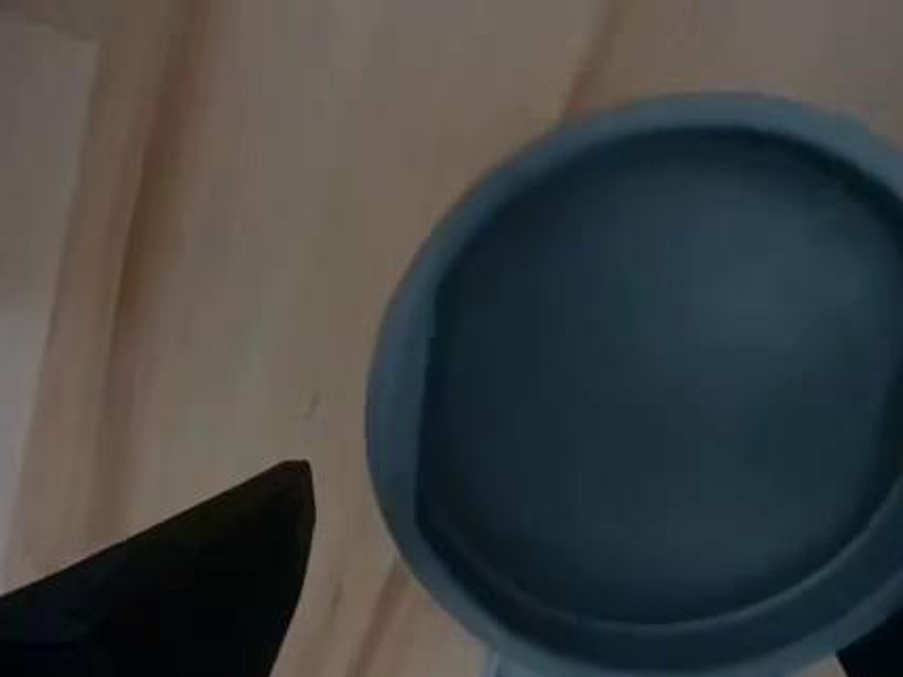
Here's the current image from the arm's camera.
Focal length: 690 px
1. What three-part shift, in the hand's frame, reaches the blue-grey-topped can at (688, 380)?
Go 1.1 cm right, 2.9 cm up and 2.2 cm back.
